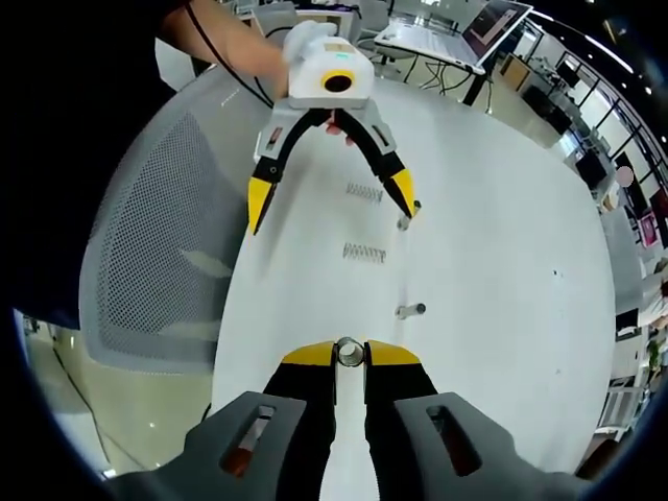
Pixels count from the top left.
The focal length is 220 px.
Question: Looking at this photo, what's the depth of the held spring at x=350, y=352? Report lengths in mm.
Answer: About 119 mm

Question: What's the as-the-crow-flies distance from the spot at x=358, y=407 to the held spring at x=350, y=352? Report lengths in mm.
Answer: About 156 mm

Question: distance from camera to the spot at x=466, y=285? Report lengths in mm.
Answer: About 278 mm

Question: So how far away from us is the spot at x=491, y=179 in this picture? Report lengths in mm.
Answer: About 369 mm

